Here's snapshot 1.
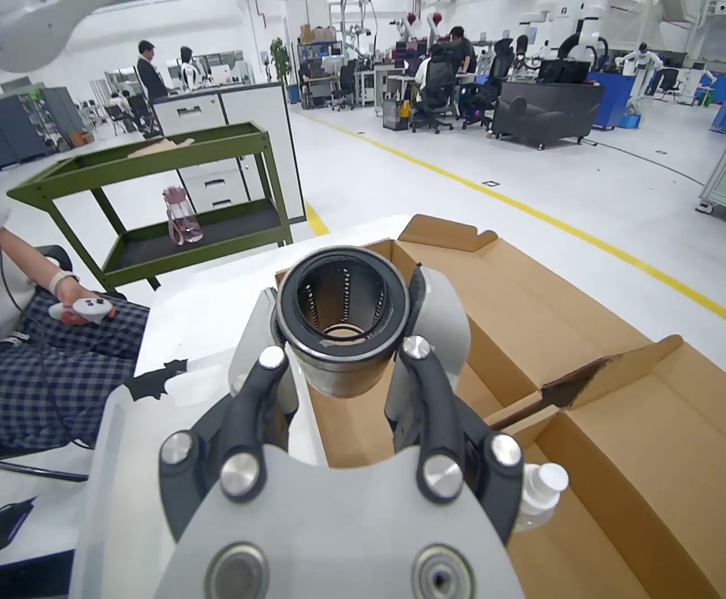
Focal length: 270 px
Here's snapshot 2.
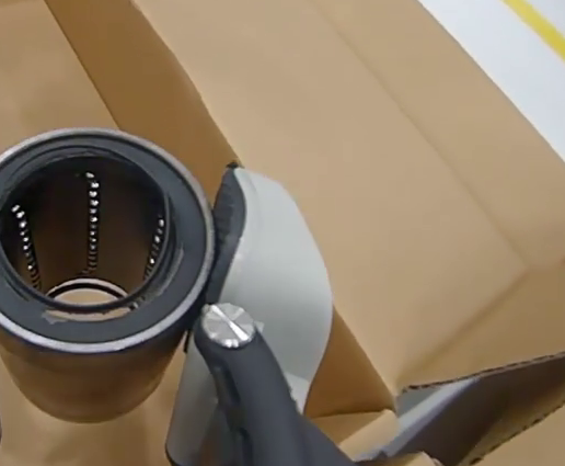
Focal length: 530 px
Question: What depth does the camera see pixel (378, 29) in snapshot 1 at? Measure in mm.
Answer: 4639

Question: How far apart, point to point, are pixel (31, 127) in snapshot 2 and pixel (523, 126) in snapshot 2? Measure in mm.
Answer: 313

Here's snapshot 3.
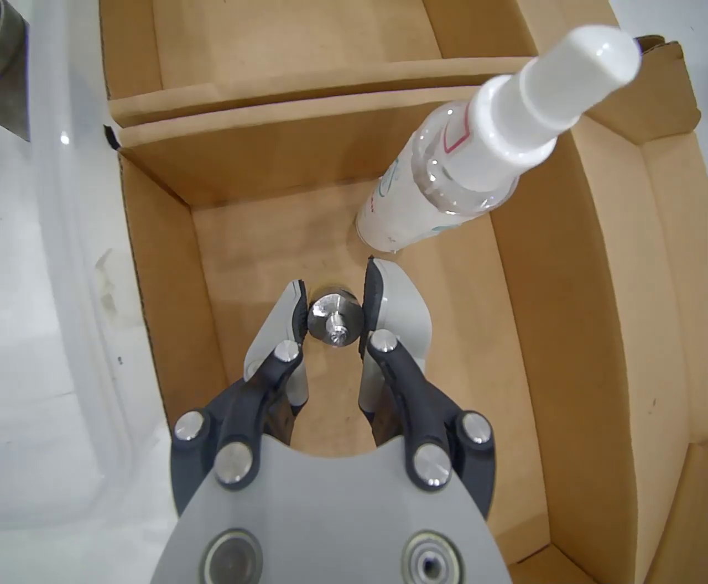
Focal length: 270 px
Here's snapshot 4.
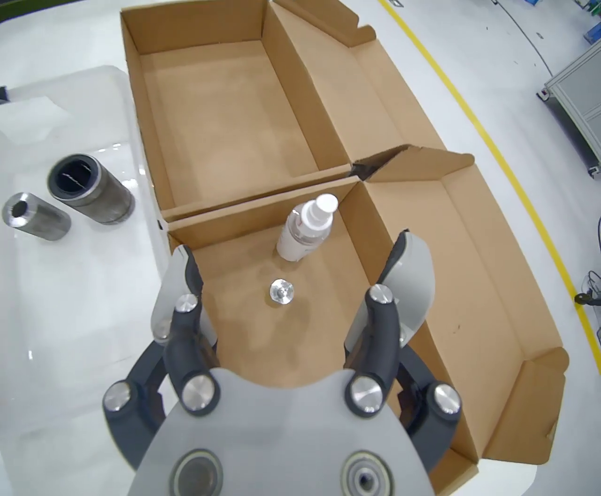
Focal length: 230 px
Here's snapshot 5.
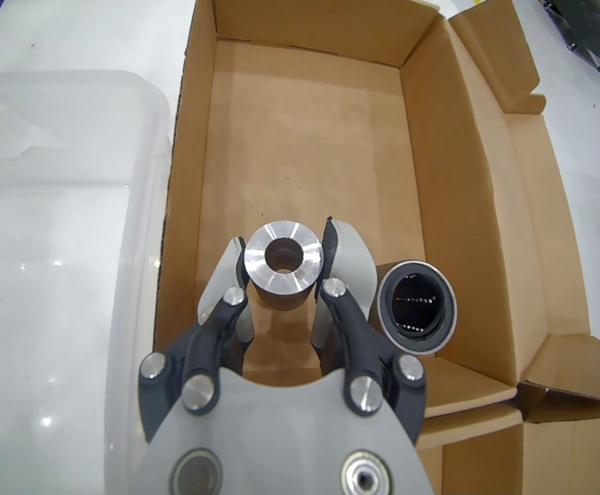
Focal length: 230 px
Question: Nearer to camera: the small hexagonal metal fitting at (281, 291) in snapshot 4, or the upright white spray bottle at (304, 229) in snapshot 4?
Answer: upright white spray bottle

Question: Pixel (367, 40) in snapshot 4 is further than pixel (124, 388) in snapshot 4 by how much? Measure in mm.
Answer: 368

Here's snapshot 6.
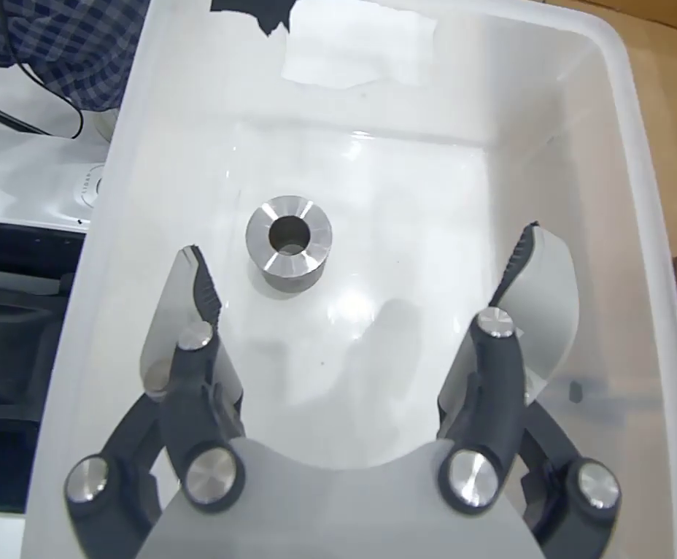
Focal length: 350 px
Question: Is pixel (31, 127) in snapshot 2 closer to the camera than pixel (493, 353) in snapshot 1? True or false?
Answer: true

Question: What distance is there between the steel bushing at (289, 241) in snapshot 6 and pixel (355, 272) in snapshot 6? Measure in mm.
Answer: 54

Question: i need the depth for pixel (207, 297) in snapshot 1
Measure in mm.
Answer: 521

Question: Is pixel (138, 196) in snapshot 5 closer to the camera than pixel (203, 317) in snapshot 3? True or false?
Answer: true

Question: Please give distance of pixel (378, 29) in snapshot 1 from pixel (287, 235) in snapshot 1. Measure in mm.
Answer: 5830

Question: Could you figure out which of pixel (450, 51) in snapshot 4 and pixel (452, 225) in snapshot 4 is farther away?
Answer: pixel (450, 51) in snapshot 4

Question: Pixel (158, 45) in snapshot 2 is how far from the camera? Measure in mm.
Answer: 216

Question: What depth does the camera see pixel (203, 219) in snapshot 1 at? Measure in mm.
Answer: 1148

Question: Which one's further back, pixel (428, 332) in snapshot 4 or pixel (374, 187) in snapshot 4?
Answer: pixel (374, 187) in snapshot 4

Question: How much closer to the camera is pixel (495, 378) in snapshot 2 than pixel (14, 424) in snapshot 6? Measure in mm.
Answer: 282

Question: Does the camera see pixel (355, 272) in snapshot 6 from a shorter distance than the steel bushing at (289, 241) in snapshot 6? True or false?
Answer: false

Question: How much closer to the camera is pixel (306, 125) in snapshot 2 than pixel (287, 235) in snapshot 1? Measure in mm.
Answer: 768

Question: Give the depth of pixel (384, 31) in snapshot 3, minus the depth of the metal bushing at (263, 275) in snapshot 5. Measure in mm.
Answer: 86

